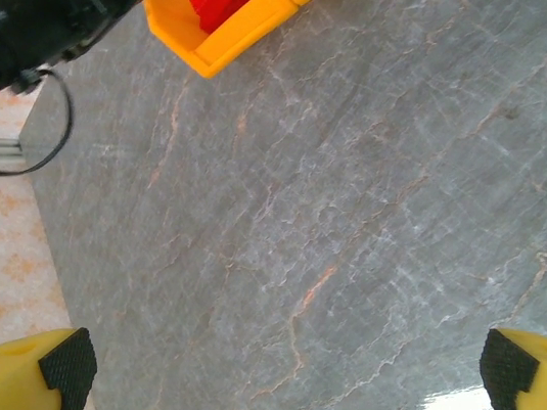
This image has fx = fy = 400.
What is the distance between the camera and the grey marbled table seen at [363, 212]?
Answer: In camera coordinates, the grey marbled table seen at [363, 212] has a depth of 32.0 centimeters.
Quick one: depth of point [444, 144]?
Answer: From the viewpoint of this photo, point [444, 144] is 27.3 centimeters away.
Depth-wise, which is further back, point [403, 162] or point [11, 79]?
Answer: From the camera's viewpoint, the farther of point [403, 162] and point [11, 79] is point [403, 162].
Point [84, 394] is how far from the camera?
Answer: Point [84, 394] has a depth from the camera of 9.3 centimeters.
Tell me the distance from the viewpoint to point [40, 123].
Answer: The estimated depth of point [40, 123] from the camera is 74.3 centimeters.
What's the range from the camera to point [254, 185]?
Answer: Relative to the camera, point [254, 185] sits at a depth of 39.7 centimeters.
